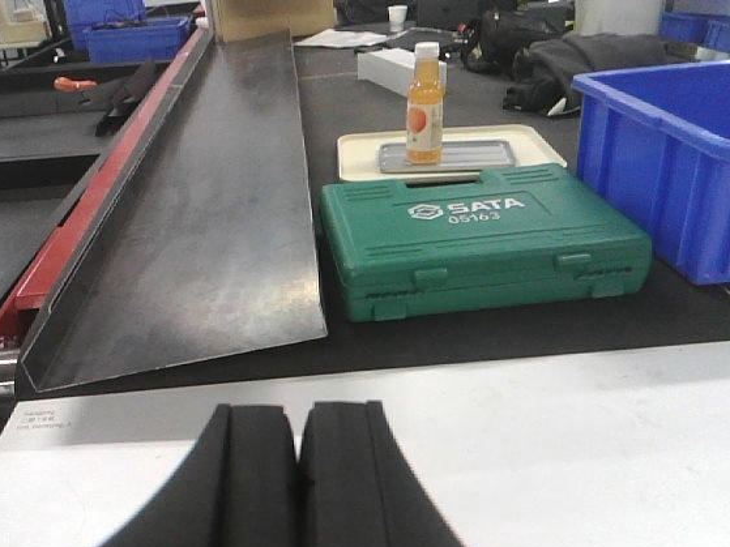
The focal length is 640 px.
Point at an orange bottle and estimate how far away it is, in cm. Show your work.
Pixel: (426, 92)
Edge pixels: (422, 164), (429, 43)
Apparent size = √((429 - 422)² + (164 - 43)²) = 121 px
True size ≈ 19.7 cm
Distance = focal length × true size / apparent size = 640 × 19.7 / 121 = 104.2 cm
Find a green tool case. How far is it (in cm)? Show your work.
Pixel: (523, 235)
Edge pixels: (333, 254), (636, 226)
Apparent size = √((636 - 333)² + (254 - 226)²) = 304 px
True size ≈ 33.5 cm
Distance = focal length × true size / apparent size = 640 × 33.5 / 304 = 70.5 cm
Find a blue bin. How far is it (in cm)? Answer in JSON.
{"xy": [656, 124], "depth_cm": 73.1}
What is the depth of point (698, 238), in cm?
70.9
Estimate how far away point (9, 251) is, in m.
1.185
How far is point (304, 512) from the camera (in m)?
0.088
